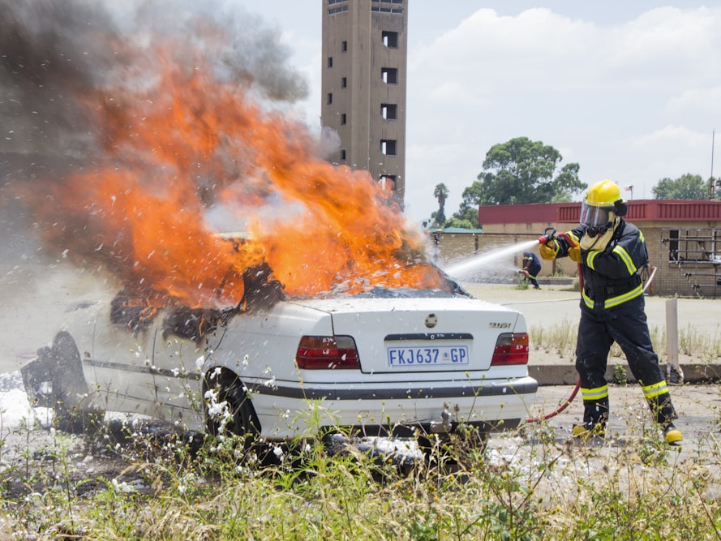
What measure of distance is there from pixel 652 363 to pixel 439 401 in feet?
7.41

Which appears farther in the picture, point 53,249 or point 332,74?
point 332,74

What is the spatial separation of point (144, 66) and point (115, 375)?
3.16 meters

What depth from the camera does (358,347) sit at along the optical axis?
5.07m

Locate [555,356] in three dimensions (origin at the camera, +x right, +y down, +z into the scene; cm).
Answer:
(246, 109, 1059)

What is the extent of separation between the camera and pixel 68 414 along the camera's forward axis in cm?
641

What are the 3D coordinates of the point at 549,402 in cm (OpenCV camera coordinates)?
(185, 129, 820)

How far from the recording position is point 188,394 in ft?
13.6

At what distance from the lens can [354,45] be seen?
18.9 metres

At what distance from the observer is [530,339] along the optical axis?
1169 centimetres

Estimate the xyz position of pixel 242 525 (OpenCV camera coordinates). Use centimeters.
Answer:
(-47, 101, 331)

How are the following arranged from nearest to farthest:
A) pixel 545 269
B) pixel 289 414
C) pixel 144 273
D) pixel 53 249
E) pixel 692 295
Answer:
pixel 289 414 < pixel 144 273 < pixel 53 249 < pixel 692 295 < pixel 545 269

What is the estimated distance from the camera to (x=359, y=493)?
3.58 metres

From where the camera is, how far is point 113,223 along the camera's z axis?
24.4 feet

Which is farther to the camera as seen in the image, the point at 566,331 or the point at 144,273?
the point at 566,331

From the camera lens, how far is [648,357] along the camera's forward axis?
656 centimetres

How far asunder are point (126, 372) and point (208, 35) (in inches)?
139

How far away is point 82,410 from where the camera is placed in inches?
213

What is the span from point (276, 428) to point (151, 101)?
12.9 feet

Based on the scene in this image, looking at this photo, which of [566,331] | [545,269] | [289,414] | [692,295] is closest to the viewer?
[289,414]

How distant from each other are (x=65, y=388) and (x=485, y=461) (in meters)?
4.37

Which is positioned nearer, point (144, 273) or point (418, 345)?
point (418, 345)

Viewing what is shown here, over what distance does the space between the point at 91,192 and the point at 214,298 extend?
8.36 ft
